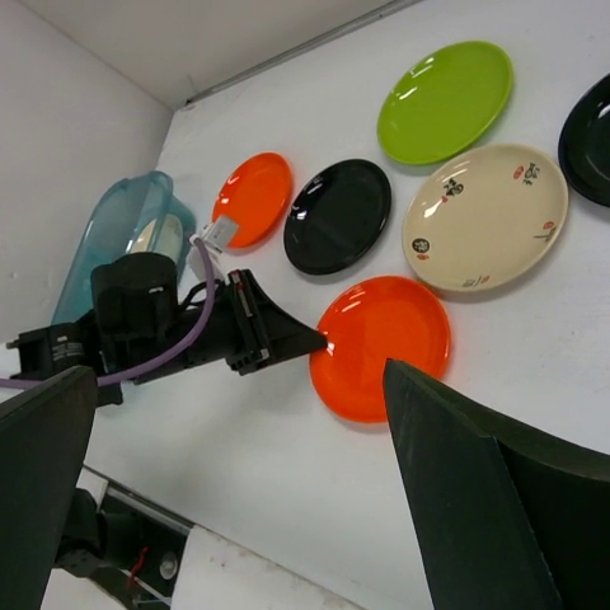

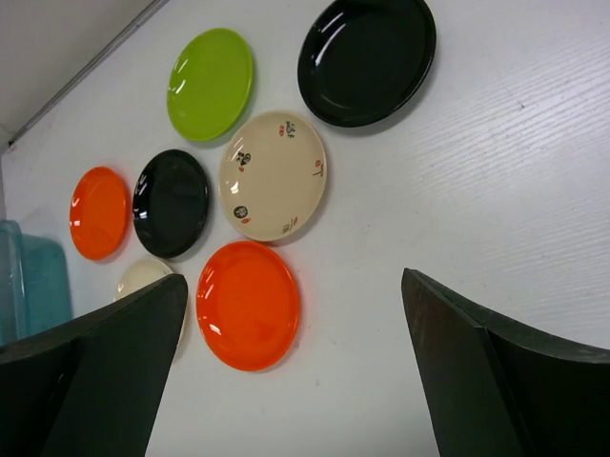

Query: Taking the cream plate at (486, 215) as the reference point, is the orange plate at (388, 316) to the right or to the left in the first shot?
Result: left
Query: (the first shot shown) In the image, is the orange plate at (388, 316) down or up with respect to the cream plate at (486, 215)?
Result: down
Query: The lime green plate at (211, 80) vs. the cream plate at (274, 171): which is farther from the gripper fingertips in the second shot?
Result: lime green plate
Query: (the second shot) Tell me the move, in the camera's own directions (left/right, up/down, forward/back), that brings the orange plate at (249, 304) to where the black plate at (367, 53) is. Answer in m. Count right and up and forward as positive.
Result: [+0.132, +0.273, -0.056]
